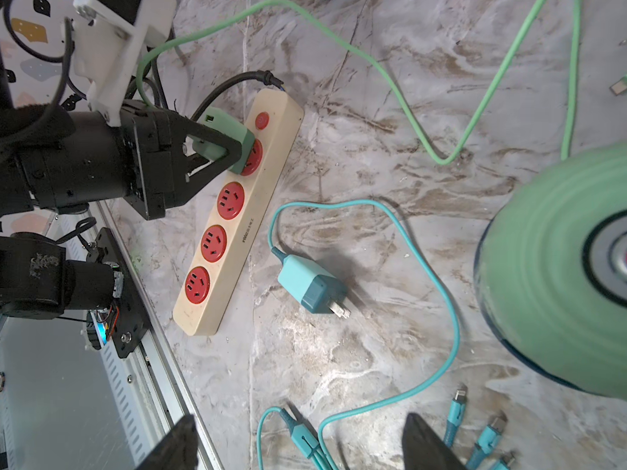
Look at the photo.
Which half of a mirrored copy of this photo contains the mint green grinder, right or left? left
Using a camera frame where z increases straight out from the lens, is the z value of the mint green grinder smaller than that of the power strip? yes
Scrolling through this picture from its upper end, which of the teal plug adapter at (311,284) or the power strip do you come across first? the power strip
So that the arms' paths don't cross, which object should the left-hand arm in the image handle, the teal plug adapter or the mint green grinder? the teal plug adapter
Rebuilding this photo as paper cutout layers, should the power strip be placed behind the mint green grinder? yes
